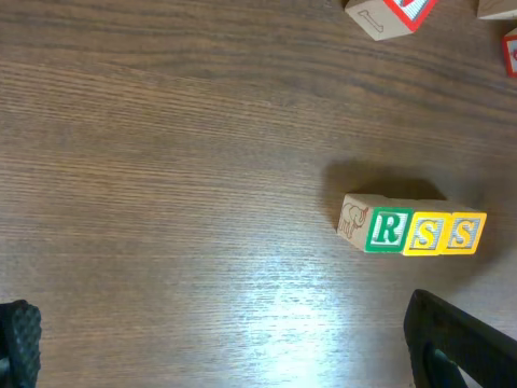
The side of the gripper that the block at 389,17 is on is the right.
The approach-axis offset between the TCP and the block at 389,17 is 14.1 centimeters.
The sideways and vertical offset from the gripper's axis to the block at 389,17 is 9.7 centimeters right and 7.6 centimeters up.
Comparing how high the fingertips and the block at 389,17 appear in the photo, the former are lower.
